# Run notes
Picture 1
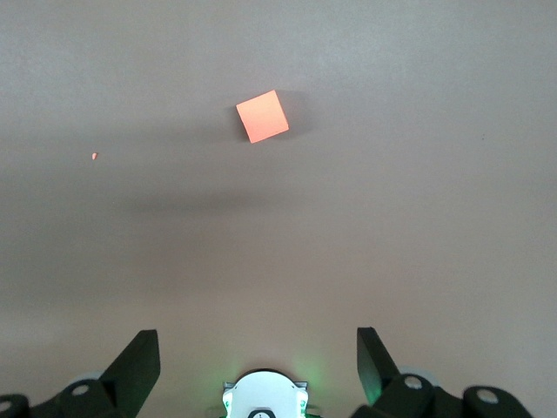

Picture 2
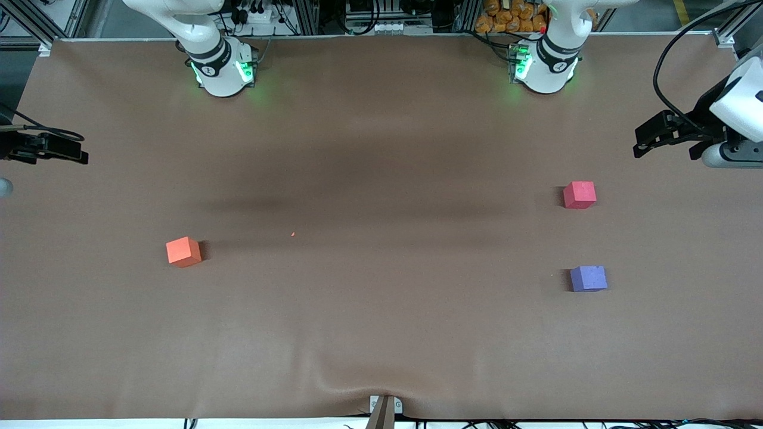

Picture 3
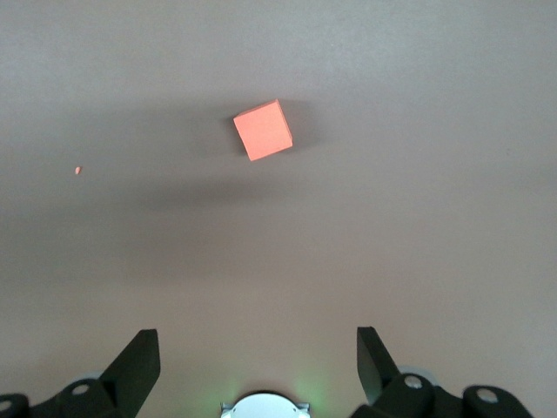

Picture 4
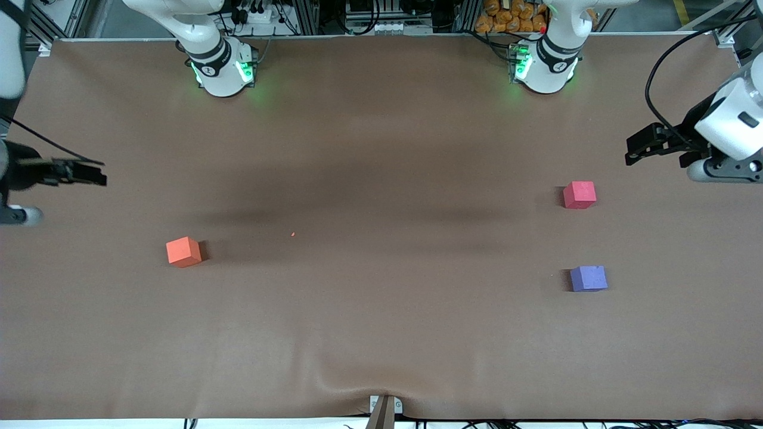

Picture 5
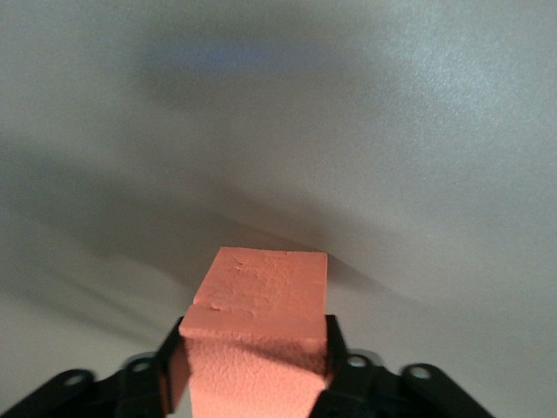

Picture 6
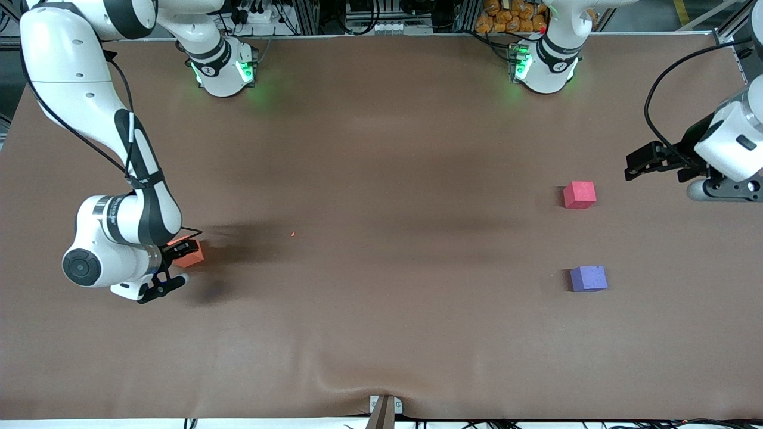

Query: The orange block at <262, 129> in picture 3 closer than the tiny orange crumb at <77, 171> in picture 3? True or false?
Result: true
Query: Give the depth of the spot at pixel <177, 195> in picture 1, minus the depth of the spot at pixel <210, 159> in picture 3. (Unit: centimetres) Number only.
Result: 8.4
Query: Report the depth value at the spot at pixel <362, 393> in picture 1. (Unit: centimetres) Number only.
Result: 74.8
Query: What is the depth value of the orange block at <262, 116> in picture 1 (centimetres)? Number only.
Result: 50.0
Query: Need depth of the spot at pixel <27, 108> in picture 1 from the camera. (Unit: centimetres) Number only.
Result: 54.6
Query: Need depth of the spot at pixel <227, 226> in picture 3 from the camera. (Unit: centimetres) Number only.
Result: 54.9
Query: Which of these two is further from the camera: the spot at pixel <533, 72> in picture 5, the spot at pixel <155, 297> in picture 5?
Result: spot at pixel <155, 297> in picture 5
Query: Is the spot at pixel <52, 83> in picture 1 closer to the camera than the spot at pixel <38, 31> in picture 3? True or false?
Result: false
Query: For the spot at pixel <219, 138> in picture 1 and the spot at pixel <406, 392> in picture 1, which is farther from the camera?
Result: spot at pixel <219, 138> in picture 1
